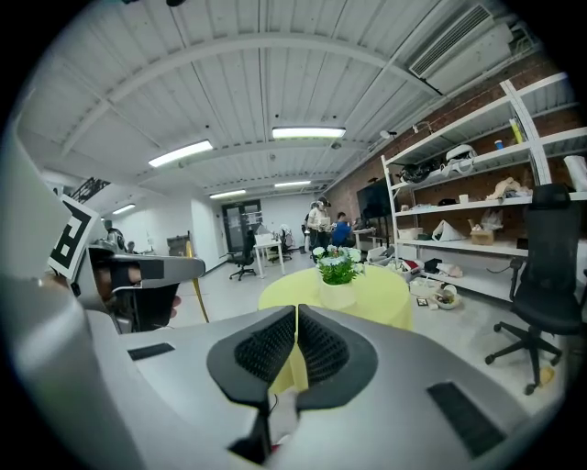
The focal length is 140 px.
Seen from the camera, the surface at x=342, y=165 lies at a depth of 192.0 in.
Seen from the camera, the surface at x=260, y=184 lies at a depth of 199.6 in.
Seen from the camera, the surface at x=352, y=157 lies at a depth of 164.8 in.
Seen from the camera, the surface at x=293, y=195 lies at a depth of 238.0 in.
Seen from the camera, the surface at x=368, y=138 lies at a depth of 120.4 in.
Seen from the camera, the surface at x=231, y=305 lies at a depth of 85.9 in.
